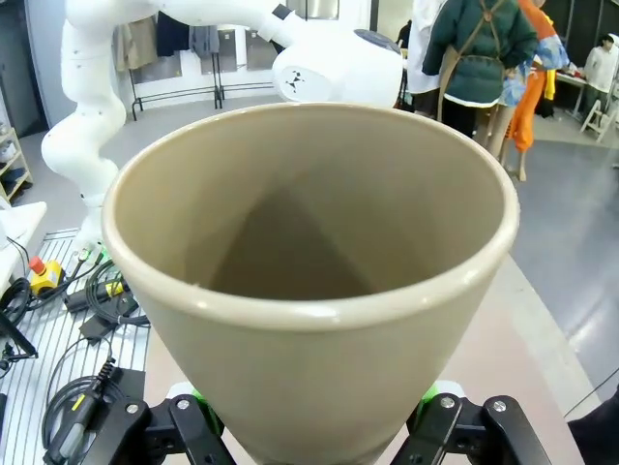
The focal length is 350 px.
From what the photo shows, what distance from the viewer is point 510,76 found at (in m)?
1.622

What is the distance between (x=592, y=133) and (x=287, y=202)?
17.752ft

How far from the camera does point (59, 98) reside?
9.903ft

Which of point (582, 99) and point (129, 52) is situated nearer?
point (129, 52)

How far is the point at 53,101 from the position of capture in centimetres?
301.7

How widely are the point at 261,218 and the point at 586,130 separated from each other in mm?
5381

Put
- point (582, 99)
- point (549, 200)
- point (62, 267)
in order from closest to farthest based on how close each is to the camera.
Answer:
1. point (62, 267)
2. point (549, 200)
3. point (582, 99)

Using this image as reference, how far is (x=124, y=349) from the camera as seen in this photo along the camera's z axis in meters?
0.632

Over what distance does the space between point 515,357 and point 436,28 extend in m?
1.591

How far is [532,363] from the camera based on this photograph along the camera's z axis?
45.6 centimetres

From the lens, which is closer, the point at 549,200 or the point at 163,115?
the point at 549,200

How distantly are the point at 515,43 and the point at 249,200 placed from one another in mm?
1960

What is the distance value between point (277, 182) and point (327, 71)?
34.6cm

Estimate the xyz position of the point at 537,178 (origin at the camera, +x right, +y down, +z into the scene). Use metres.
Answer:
(1.920, -0.551, 2.515)

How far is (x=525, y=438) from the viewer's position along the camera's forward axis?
2.68 inches

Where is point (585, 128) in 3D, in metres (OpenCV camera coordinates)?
(3.816, -1.602, 3.609)

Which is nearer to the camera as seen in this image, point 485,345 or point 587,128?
point 485,345

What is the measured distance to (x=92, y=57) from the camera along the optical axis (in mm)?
508

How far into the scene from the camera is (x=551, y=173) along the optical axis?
2596mm

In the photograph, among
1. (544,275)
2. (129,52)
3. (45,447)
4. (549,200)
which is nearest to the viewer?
(45,447)

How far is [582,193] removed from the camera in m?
2.402

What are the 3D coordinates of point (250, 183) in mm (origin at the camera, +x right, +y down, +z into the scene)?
(-20, -20, 113)

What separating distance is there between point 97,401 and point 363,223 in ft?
2.055
